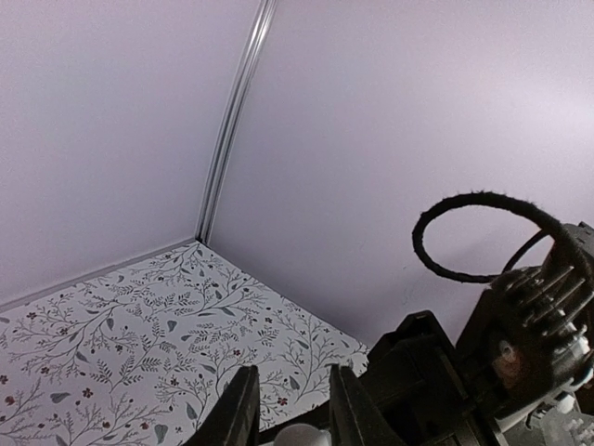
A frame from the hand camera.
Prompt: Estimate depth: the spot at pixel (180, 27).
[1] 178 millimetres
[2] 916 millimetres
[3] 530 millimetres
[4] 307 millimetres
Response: 3

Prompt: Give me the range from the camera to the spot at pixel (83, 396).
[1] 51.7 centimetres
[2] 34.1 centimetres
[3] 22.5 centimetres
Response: 2

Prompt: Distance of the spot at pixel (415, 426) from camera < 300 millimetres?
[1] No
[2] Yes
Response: 2

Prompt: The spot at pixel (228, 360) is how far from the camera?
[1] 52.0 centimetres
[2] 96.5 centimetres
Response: 1

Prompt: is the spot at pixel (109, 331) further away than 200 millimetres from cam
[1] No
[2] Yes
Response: 2

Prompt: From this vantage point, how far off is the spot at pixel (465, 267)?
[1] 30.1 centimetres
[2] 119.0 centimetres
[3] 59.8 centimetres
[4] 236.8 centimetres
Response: 3

